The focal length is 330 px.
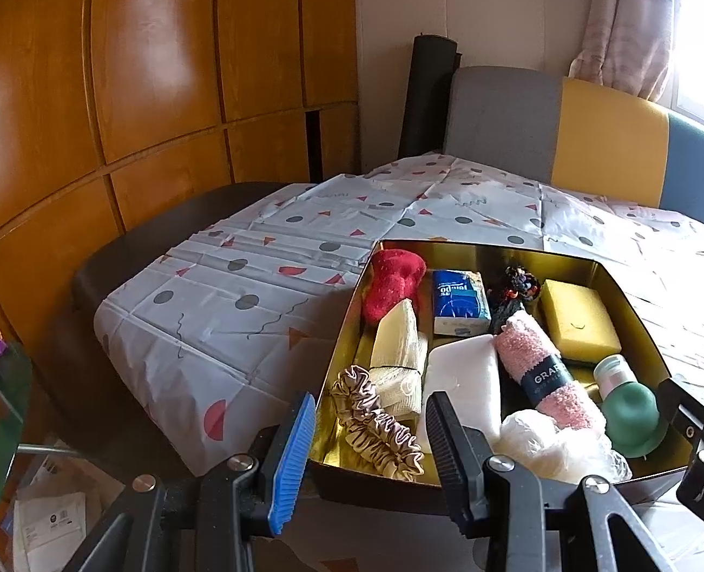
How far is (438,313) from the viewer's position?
29.4 centimetres

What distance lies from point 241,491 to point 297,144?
4.104 ft

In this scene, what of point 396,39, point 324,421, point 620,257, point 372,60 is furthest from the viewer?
point 372,60

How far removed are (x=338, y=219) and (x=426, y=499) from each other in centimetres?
47.9

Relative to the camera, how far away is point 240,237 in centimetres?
53.0

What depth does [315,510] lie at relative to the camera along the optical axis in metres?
0.183

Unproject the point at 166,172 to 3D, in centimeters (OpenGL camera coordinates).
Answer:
(-49.4, 31.0, -75.4)

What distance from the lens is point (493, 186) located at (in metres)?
0.654

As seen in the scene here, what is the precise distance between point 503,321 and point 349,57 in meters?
1.456

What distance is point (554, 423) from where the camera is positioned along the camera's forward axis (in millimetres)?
174

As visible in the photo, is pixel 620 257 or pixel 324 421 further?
pixel 620 257

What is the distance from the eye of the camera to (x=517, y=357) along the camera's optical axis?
22.6cm

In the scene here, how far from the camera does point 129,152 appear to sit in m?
0.640

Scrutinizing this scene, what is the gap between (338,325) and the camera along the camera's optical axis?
13.14 inches

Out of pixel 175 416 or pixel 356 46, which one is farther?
pixel 356 46

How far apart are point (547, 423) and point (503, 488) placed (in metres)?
0.150

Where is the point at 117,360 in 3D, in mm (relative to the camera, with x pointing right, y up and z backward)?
(-296, -86, -335)

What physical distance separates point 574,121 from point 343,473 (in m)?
1.109

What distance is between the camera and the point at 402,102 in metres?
1.320

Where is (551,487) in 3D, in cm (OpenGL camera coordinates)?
(5.0, -5.0, -6.1)

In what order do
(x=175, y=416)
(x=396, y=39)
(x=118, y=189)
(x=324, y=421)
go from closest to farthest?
1. (x=324, y=421)
2. (x=175, y=416)
3. (x=118, y=189)
4. (x=396, y=39)

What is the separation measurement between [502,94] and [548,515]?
115.9cm

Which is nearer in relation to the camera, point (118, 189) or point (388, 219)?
point (388, 219)
